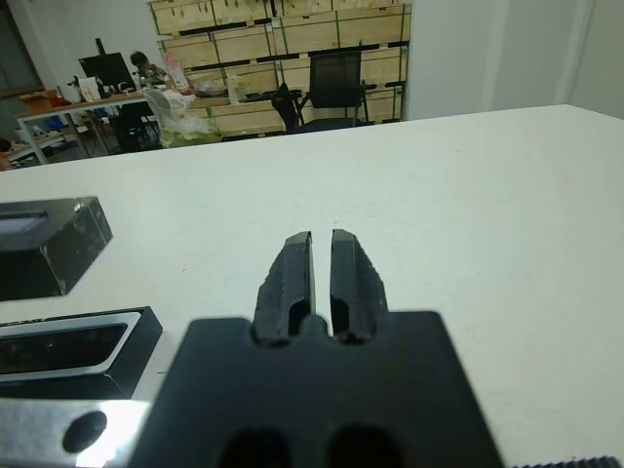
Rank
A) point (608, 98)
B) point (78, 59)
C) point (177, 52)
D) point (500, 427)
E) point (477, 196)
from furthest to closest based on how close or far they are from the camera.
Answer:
point (78, 59) → point (177, 52) → point (608, 98) → point (477, 196) → point (500, 427)

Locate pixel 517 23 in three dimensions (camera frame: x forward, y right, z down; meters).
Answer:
(2.015, 1.395, -1.623)

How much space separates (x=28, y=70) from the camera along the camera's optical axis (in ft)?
10.978

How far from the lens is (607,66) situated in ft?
5.944

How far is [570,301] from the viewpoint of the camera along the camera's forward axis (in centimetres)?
17.4

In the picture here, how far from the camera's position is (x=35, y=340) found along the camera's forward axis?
0.536ft

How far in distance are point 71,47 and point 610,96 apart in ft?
16.854

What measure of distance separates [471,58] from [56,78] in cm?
457.3

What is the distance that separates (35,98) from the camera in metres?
2.825

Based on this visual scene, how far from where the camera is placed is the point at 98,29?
3078 millimetres

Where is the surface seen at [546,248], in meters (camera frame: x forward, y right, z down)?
(0.219, 0.170, -0.002)

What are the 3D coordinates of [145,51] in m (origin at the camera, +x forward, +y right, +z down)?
(3.158, -1.954, -2.209)

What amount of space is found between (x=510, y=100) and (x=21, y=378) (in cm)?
298.3

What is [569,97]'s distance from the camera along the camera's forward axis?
85.61 inches

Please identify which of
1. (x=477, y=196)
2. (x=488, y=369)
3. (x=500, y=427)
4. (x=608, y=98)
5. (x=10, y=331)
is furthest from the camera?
(x=608, y=98)

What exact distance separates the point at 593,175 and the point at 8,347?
516mm

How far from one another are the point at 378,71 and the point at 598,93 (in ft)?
5.112

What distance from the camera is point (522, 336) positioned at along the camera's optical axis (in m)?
0.158

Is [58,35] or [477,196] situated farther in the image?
[58,35]

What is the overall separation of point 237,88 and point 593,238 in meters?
2.966

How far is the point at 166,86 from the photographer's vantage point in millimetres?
2615

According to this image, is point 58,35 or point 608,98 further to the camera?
point 58,35

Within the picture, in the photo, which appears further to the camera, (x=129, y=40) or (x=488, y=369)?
(x=129, y=40)
